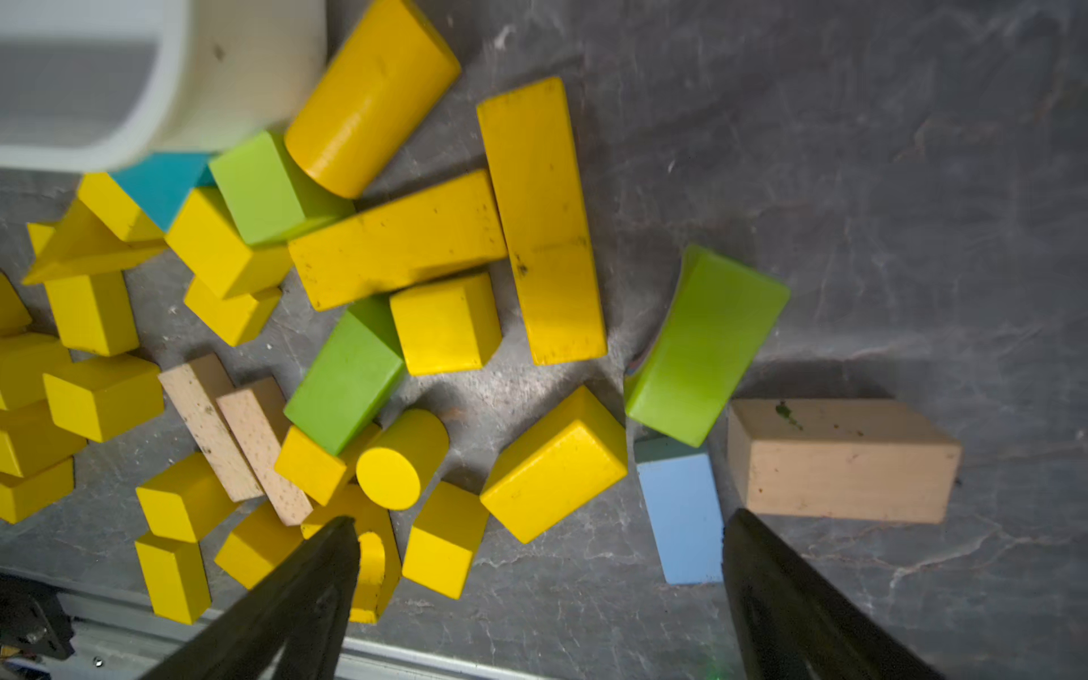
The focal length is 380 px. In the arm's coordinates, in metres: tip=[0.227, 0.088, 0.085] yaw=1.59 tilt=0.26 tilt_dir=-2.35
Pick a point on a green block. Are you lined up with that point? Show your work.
Green block: at (706, 348)
Spot straight below the gripper: (562, 433)
Gap right in the picture ≈ 0.047 m
Gap up in the picture ≈ 0.036 m
Picture right, in the arm's axes = (cos(yaw), sin(yaw)) = (cos(1.59), sin(1.59)) = (-0.019, 1.000)
Picture up, in the arm's axes = (-sin(yaw), cos(yaw)) = (-1.000, -0.019)
Move = gap right * picture right + gap up * picture up = 0.047 * (-0.019, 1.000) + 0.036 * (-1.000, -0.019) = (-0.037, 0.046) m
Goal = tip + move = (0.227, 0.088) + (-0.037, 0.046) = (0.190, 0.134) m
Distance to move = sqrt((-0.037)^2 + 0.046^2) = 0.059 m
Lined up (within 0.02 m)? 0.059 >= 0.02, so no
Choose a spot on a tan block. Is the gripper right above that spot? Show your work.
Tan block: at (842, 459)
Spot straight below the gripper: (562, 433)
Gap right in the picture ≈ 0.093 m
Gap up in the picture ≈ 0.003 m
Picture right, in the arm's axes = (cos(yaw), sin(yaw)) = (cos(1.59), sin(1.59)) = (-0.019, 1.000)
Picture up, in the arm's axes = (-sin(yaw), cos(yaw)) = (-1.000, -0.019)
Move = gap right * picture right + gap up * picture up = 0.093 * (-0.019, 1.000) + 0.003 * (-1.000, -0.019) = (-0.005, 0.093) m
Goal = tip + move = (0.227, 0.088) + (-0.005, 0.093) = (0.222, 0.181) m
Distance to move = sqrt((-0.005)^2 + 0.093^2) = 0.093 m
Lined up (within 0.02 m)? 0.093 >= 0.02, so no
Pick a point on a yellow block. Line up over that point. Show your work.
Yellow block: at (553, 465)
Spot straight below the gripper: (562, 433)
Gap right in the picture ≈ -0.003 m
Gap up in the picture ≈ -0.013 m
Picture right, in the arm's axes = (cos(yaw), sin(yaw)) = (cos(1.59), sin(1.59)) = (-0.019, 1.000)
Picture up, in the arm's axes = (-sin(yaw), cos(yaw)) = (-1.000, -0.019)
Move = gap right * picture right + gap up * picture up = -0.003 * (-0.019, 1.000) + (-0.013) * (-1.000, -0.019) = (0.013, -0.003) m
Goal = tip + move = (0.227, 0.088) + (0.013, -0.003) = (0.240, 0.085) m
Distance to move = sqrt(0.013^2 + (-0.003)^2) = 0.013 m
Lined up already (within 0.02 m)? 0.013 < 0.02, so yes
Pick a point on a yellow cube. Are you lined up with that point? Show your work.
Yellow cube: at (442, 541)
Spot straight below the gripper: (562, 433)
Gap right in the picture ≈ -0.053 m
Gap up in the picture ≈ -0.057 m
Picture right, in the arm's axes = (cos(yaw), sin(yaw)) = (cos(1.59), sin(1.59)) = (-0.019, 1.000)
Picture up, in the arm's axes = (-sin(yaw), cos(yaw)) = (-1.000, -0.019)
Move = gap right * picture right + gap up * picture up = -0.053 * (-0.019, 1.000) + (-0.057) * (-1.000, -0.019) = (0.058, -0.052) m
Goal = tip + move = (0.227, 0.088) + (0.058, -0.052) = (0.285, 0.036) m
Distance to move = sqrt(0.058^2 + (-0.052)^2) = 0.078 m
Lined up (within 0.02 m)? 0.078 >= 0.02, so no
